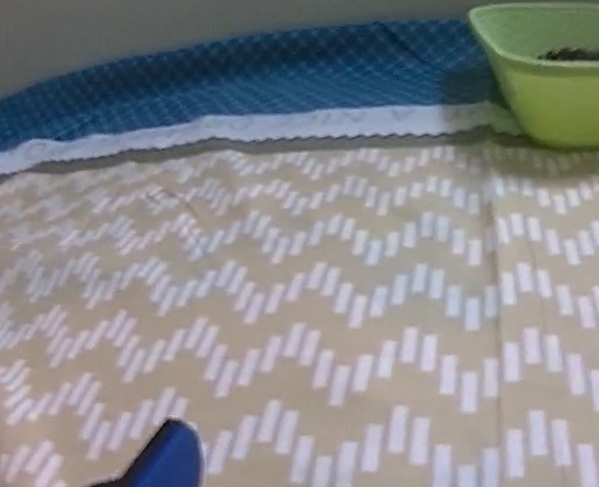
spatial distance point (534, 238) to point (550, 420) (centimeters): 8.9
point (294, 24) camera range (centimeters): 44.4
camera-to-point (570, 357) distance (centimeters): 15.7
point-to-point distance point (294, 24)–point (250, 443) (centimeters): 37.3
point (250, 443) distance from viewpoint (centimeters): 16.1
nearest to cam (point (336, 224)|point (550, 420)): point (550, 420)
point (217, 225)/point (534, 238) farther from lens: point (217, 225)
